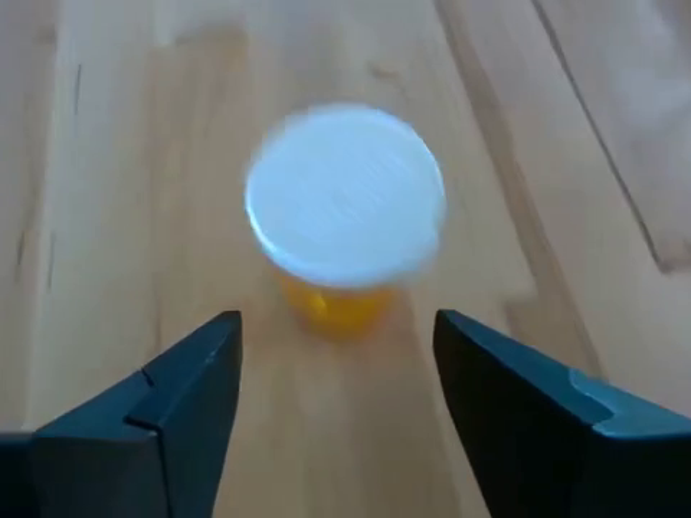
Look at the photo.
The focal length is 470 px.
1. whats closer to the camera the bottle near (344, 202) or the spot at pixel (488, 148)
Tell me briefly.
Looks like the bottle near (344, 202).
2. How far is the bottle near (344, 202) located from the spot at pixel (69, 36)? No need to be exact. Tell me briefly.
Roughly 19cm.
3. How far off is the spot at pixel (349, 186) from whoever took this picture? No need to be exact. Tell me briefly.
I'd estimate 10cm.
4. For this image, determine the depth of the spot at pixel (639, 351). No need to be exact. Tell me briefly.
That's 16cm.
5. In terms of distance to the camera, which is greater: the spot at pixel (324, 241) or the spot at pixel (69, 36)? Tell me briefly.
That's the spot at pixel (69, 36).
6. closer one? the spot at pixel (323, 272) / the spot at pixel (235, 215)
Tell me briefly.
It's the spot at pixel (323, 272).
